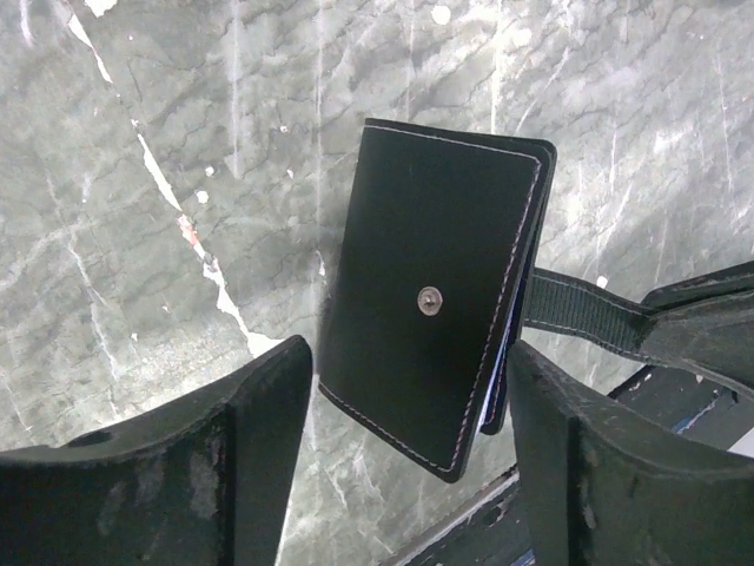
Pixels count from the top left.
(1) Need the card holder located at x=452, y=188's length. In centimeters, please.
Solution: approx. 10.5 cm
